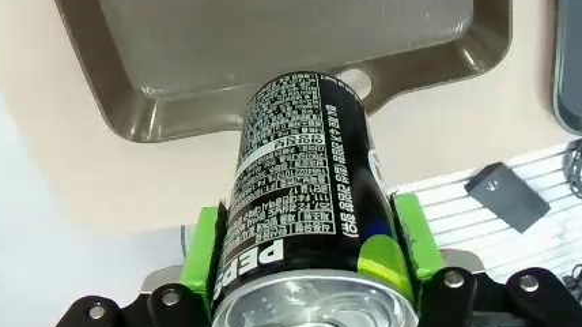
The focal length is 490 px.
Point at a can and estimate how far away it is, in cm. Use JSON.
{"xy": [313, 315], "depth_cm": 10.3}
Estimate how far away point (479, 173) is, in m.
0.614
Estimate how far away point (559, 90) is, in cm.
37.1
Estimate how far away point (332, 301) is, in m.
0.101
